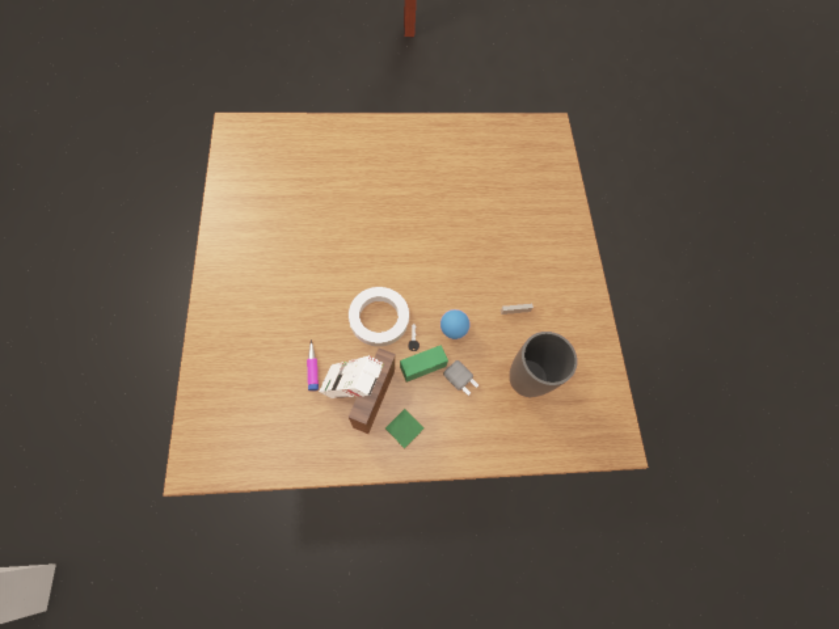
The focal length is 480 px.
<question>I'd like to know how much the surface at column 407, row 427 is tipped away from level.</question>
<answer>0 deg</answer>
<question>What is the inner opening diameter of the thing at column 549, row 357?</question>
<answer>84 mm</answer>
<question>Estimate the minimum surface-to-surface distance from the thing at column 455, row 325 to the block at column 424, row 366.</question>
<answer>26 mm</answer>
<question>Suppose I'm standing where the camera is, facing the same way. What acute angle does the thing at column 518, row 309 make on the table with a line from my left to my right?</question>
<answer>7 deg</answer>
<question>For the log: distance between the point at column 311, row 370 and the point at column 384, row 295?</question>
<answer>199 mm</answer>
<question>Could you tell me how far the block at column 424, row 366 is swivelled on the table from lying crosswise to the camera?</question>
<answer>23 deg</answer>
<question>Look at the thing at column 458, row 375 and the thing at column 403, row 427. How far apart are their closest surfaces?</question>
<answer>93 mm</answer>
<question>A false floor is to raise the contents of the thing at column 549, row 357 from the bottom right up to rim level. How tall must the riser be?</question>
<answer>127 mm</answer>
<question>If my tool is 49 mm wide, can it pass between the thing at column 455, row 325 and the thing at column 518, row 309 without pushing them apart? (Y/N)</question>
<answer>Y</answer>
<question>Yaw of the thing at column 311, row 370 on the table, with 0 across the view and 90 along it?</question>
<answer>83 deg</answer>
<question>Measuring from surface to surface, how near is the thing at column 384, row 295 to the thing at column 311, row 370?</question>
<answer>77 mm</answer>
